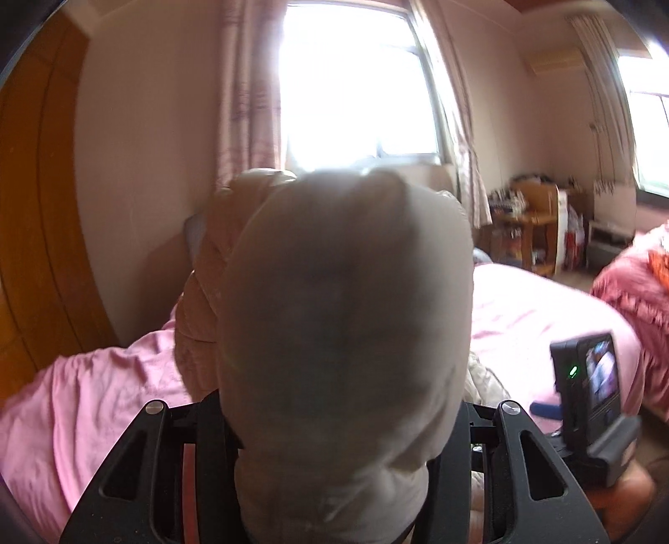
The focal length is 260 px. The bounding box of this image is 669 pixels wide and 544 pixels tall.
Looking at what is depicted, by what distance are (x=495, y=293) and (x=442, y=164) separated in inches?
60.87

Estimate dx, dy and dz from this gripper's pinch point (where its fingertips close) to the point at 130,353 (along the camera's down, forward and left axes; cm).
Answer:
(15.2, 36.1, 52.2)

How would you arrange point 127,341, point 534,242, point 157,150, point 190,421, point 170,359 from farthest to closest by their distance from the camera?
point 534,242, point 127,341, point 157,150, point 170,359, point 190,421

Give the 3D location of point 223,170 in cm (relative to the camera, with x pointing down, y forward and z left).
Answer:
(-57.3, 117.7, 57.9)

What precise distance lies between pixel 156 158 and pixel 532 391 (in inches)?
70.00

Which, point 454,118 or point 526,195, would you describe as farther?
point 526,195

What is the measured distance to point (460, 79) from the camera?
1327mm

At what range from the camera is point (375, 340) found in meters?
0.055

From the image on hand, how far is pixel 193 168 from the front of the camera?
1.196 meters

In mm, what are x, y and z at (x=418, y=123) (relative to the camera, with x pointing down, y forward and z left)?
(-1179, 1620, -630)

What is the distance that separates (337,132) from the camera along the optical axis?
4.943 ft

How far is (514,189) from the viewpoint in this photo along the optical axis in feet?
6.245

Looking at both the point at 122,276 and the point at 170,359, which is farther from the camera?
the point at 122,276

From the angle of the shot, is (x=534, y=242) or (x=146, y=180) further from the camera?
(x=534, y=242)

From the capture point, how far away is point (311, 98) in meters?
1.375

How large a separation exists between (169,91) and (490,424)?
1.834m

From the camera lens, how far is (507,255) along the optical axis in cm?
177.9

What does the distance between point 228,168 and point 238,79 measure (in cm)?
52.3

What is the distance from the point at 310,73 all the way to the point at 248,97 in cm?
54.9

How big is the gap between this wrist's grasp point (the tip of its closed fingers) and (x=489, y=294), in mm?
577

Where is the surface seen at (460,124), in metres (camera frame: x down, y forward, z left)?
(-1.113, 1.450, -0.898)

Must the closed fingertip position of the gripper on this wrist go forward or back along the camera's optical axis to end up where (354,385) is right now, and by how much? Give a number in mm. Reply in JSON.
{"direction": "back", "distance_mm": 77}

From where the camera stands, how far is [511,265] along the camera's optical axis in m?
1.774

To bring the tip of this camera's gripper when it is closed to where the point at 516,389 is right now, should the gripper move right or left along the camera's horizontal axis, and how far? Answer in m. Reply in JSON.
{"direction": "right", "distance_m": 0.253}

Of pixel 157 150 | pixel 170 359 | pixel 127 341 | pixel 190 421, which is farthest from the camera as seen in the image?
pixel 127 341

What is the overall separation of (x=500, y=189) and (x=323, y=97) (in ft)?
5.630

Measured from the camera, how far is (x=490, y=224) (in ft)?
5.887
